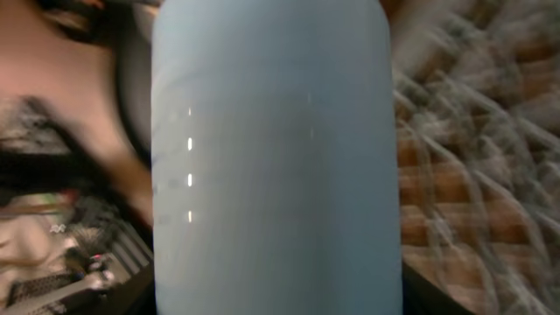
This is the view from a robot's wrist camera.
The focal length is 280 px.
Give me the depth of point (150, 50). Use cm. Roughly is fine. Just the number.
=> 43
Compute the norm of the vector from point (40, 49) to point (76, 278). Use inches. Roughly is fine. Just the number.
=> 17
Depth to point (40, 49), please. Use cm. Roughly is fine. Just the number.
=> 54
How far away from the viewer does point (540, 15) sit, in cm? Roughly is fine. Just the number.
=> 24
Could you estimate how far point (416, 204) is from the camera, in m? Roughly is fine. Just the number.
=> 0.28
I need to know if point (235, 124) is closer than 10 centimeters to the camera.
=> Yep
